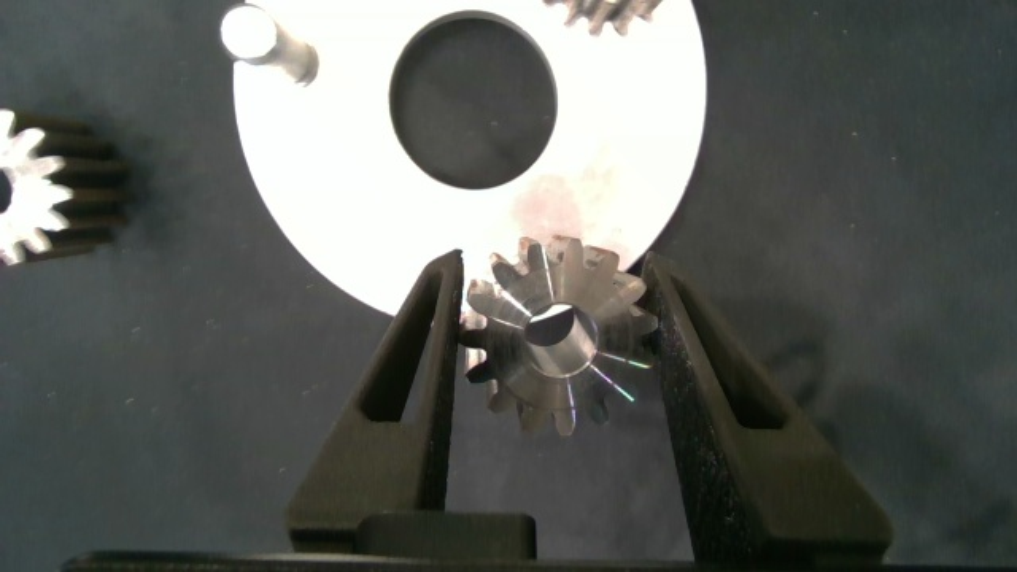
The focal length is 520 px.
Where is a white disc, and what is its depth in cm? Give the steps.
Position in the image: (372, 220)
Edges: (247, 157), (695, 157)
Span in pixels = 695 - 247 = 448 px
Real span: about 13.2 cm
Distance = focal length * real span / span in pixels = 520 * 13.2 / 448 = 15.3 cm
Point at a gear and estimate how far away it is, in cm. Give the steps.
Position in the image: (552, 372)
Edges: (544, 423), (573, 238)
Span in pixels = sqrt((573 - 544)^2 + (423 - 238)^2) = 187 px
Real span: about 4.0 cm
Distance = focal length * real span / span in pixels = 520 * 4.0 / 187 = 11.1 cm
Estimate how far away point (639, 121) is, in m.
0.152
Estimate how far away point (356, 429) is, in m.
0.074
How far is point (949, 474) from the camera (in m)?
0.188
